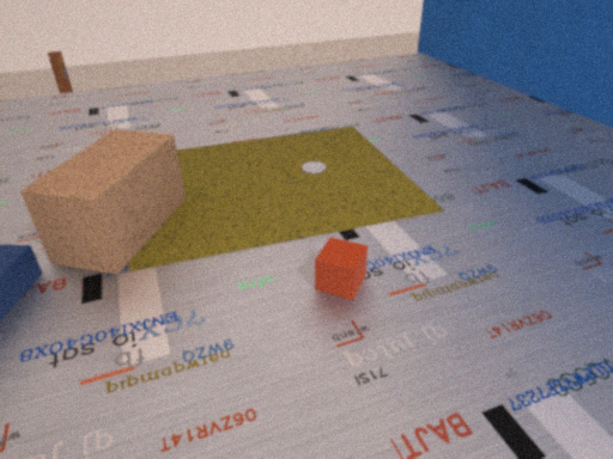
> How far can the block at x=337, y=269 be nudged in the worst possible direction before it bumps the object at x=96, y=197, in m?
0.145
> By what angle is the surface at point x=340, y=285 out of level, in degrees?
90
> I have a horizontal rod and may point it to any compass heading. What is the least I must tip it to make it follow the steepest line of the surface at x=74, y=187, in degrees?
0
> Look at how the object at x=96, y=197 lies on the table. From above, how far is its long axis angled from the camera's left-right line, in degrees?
77
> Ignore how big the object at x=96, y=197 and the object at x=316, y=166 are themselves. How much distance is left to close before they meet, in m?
0.123
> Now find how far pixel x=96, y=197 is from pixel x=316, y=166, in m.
0.234
